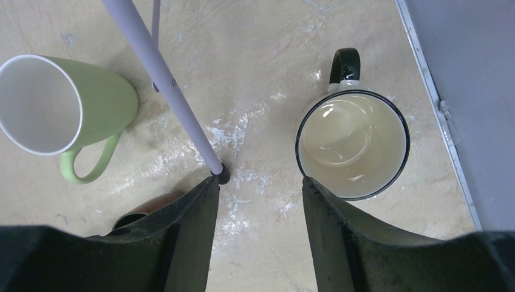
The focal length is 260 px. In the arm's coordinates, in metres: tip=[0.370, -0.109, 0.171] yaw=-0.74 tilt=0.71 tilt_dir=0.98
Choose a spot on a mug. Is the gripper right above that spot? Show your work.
Mug: at (68, 101)
Going straight down, the gripper lands at: (277, 156)
Gap right in the picture ≈ -0.222 m
Gap up in the picture ≈ 0.062 m
Picture right, in the arm's axes = (cos(yaw), sin(yaw)) = (cos(-0.74), sin(-0.74)) = (0.738, -0.674)
Picture up, in the arm's axes = (-sin(yaw), cos(yaw)) = (0.674, 0.738)
Move = gap right · picture right + gap up · picture up = -0.222 · (0.738, -0.674) + 0.062 · (0.674, 0.738) = (-0.122, 0.195) m
Goal = tip + move = (0.370, -0.109) + (-0.122, 0.195) = (0.248, 0.086) m
Length of the move = √((-0.122)² + 0.195²) = 0.230 m
Lined up (within 0.02 m)? 0.230 ≥ 0.02, so no
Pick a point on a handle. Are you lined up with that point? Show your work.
Handle: at (68, 156)
Going straight down, the gripper lands at: (277, 156)
Gap right in the picture ≈ -0.183 m
Gap up in the picture ≈ 0.009 m
Picture right, in the arm's axes = (cos(yaw), sin(yaw)) = (cos(-0.74), sin(-0.74)) = (0.738, -0.674)
Picture up, in the arm's axes = (-sin(yaw), cos(yaw)) = (0.674, 0.738)
Move = gap right · picture right + gap up · picture up = -0.183 · (0.738, -0.674) + 0.009 · (0.674, 0.738) = (-0.129, 0.130) m
Goal = tip + move = (0.370, -0.109) + (-0.129, 0.130) = (0.241, 0.021) m
Length of the move = √((-0.129)² + 0.130²) = 0.183 m
Lined up (within 0.02 m)? 0.183 ≥ 0.02, so no
